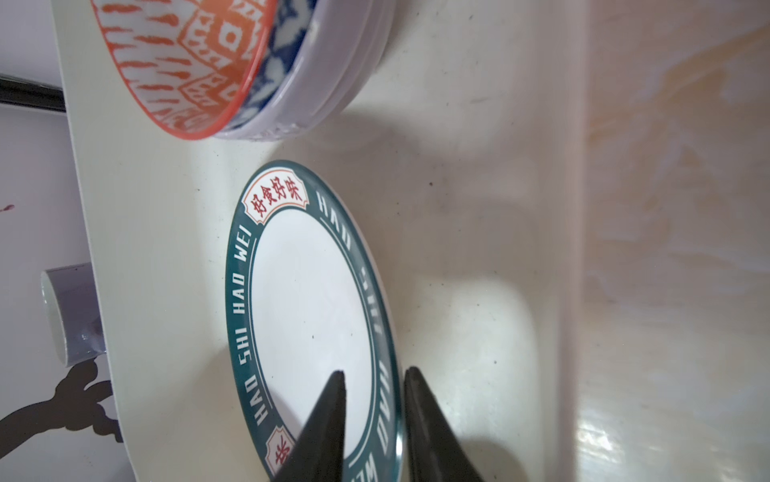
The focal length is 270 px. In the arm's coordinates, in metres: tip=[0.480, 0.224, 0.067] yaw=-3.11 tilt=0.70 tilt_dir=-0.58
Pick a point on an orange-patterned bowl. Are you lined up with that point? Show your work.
Orange-patterned bowl: pixel (185, 47)
Going straight down, the gripper lands at: (378, 381)
Gap right in the image ≈ -0.093 m
Gap up in the image ≈ 0.126 m
Image right, in the arm's axes = (cos(yaw), sin(yaw)) = (cos(-3.11), sin(-3.11)) = (-1.000, -0.032)
Image up, in the arm's axes = (-sin(yaw), cos(yaw)) = (0.032, -1.000)
Move = gap right * image right + gap up * image up = -0.093 * (-1.000, -0.032) + 0.126 * (0.032, -1.000) = (0.097, -0.123) m
New position = tip + move = (0.480, 0.224) + (0.097, -0.123) = (0.577, 0.101) m
Length of the move = sqrt(0.097^2 + (-0.123)^2) = 0.157 m
Lined up (within 0.02 m)? 0.157 >= 0.02, so no
